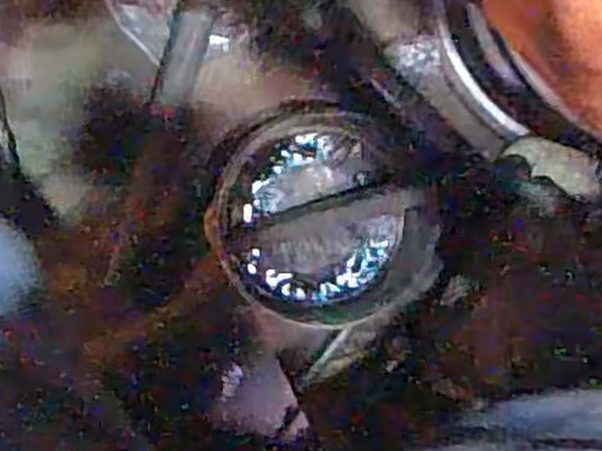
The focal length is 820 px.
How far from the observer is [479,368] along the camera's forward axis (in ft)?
2.596

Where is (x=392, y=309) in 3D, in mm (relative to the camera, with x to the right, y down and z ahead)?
(86, 81, 816)

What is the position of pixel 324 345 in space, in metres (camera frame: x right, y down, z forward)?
(0.022, 0.117, 0.811)

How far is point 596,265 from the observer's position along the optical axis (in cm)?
76.4

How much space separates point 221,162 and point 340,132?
0.114 metres

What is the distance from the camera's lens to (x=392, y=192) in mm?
808

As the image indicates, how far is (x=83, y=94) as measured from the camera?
77.6cm

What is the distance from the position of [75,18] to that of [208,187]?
0.656 ft

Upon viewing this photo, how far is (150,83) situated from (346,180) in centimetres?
20.8

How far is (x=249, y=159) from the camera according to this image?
0.795 meters

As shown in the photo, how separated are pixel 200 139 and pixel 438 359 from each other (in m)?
0.306

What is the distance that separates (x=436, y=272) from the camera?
80.9 centimetres

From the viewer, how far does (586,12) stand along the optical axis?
0.214m

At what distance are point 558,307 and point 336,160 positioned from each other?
0.780ft

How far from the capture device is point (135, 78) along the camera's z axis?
0.781 meters

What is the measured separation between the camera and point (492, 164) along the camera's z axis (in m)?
0.792

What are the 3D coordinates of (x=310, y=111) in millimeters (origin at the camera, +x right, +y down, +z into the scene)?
(6, -105, 796)

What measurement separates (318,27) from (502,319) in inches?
12.38
